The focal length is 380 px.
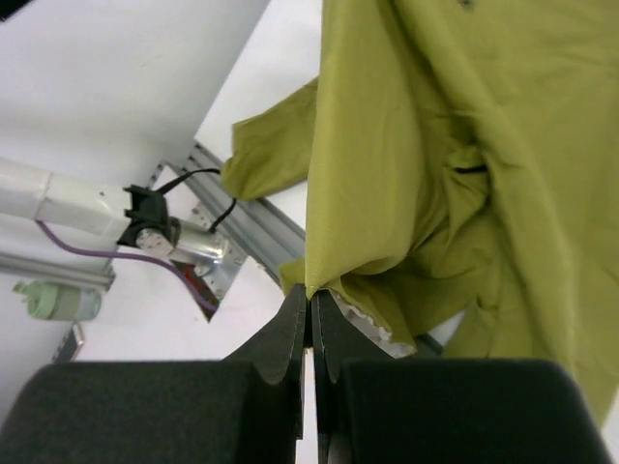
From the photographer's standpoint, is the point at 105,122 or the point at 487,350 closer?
the point at 487,350

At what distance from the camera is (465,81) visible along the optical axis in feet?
1.065

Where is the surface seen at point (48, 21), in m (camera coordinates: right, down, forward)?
(-0.463, -0.372, 0.652)

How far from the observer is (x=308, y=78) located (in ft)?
2.021

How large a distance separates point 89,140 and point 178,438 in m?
0.899

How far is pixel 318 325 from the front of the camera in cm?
10.1

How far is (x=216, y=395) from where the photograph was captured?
0.104 ft

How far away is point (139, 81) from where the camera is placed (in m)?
0.777

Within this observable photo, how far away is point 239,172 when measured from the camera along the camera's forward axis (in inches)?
23.24

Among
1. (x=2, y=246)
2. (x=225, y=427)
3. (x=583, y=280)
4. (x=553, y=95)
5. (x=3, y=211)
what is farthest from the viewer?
(x=2, y=246)

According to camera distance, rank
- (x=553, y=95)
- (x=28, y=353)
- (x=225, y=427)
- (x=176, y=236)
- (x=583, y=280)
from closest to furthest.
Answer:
(x=225, y=427) → (x=583, y=280) → (x=553, y=95) → (x=176, y=236) → (x=28, y=353)

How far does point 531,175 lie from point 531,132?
2.08 inches

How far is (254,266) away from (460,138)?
0.334 m

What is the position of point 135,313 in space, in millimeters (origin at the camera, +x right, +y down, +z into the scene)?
(-358, 153, 750)

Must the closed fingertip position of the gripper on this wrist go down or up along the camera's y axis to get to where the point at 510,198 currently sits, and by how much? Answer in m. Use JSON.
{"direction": "up", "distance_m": 0.054}

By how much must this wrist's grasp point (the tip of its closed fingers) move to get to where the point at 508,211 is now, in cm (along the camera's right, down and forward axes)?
(16.7, -4.3, 17.5)

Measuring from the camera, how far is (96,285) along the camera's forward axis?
82.9cm

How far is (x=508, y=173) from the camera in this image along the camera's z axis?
1.070ft

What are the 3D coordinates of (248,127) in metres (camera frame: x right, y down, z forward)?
(-0.110, -0.176, 0.611)

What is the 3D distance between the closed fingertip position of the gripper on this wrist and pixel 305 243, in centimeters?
37.7

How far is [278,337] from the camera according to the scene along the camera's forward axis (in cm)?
9.0

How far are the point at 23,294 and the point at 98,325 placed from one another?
15.7 centimetres

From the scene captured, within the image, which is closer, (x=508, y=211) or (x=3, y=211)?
(x=508, y=211)

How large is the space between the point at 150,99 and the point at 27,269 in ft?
1.386

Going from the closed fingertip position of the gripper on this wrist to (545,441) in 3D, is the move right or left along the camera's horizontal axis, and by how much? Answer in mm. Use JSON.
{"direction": "right", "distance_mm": 21}

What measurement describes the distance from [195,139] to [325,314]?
783 mm

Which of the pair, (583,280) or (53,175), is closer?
(583,280)
